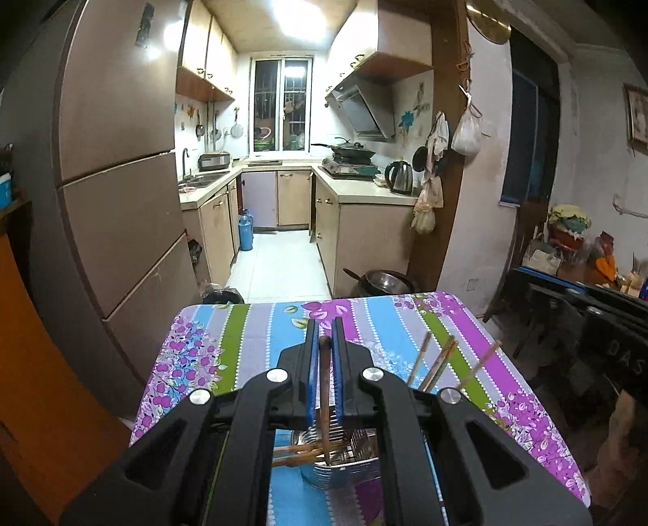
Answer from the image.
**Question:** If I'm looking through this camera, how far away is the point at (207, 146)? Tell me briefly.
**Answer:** 2.55 meters, roughly.

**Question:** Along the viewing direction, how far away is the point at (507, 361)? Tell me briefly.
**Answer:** Somewhere near 0.43 meters.

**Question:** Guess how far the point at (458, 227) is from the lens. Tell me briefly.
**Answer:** It's 1.23 meters away.

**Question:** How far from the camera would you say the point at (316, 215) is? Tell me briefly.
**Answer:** It's roughly 2.46 meters from the lens.

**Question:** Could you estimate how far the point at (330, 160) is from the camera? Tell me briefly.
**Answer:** Estimated at 2.13 meters.

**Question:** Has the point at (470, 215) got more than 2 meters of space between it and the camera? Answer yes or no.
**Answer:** No.

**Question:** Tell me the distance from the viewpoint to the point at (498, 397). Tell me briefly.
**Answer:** The depth is 0.35 meters.

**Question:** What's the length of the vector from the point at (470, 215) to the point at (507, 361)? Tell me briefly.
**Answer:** Approximately 1.01 meters.

